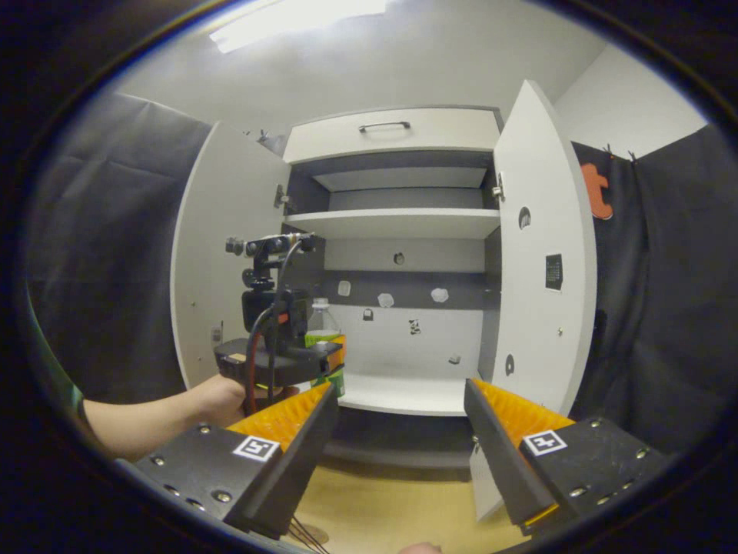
The spot at x=432, y=108 or the spot at x=465, y=205: which one is nearer the camera?
=> spot at x=432, y=108
How far is the spot at x=524, y=376 from where the picture was taken? [metres]
=> 0.25
Which is further into the scene, the spot at x=335, y=138 or the spot at x=552, y=256?
=> spot at x=335, y=138
Measure the spot at x=514, y=175 to the spot at x=465, y=205, straight line. [metres]
=> 0.41
What distance is the spot at x=442, y=165 from the camera at? [metres]
=> 0.52
I want to know how far the spot at x=514, y=175 is from the camera. [metres]
=> 0.31
